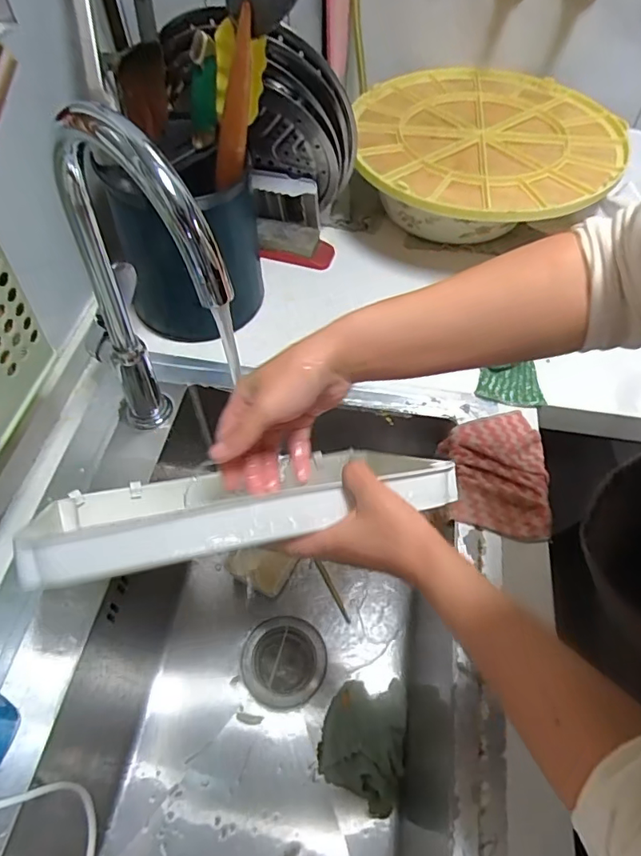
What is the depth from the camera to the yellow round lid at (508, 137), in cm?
77.6
